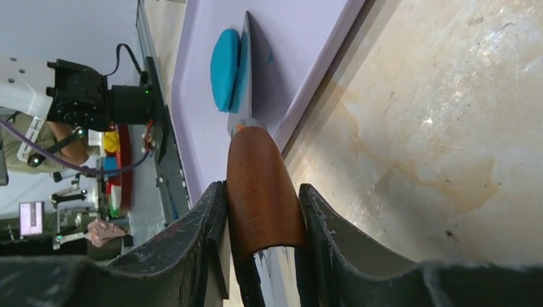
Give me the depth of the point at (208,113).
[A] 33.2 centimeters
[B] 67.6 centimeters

A

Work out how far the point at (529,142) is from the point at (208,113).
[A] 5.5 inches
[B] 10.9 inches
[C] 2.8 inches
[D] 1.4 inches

B

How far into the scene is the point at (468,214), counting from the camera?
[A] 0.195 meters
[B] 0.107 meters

B

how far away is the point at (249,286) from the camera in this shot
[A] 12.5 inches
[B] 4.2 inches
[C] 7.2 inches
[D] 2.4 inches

B

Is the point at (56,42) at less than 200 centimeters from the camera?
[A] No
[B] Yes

B

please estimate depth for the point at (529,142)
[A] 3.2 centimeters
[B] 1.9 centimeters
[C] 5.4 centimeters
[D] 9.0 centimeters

D

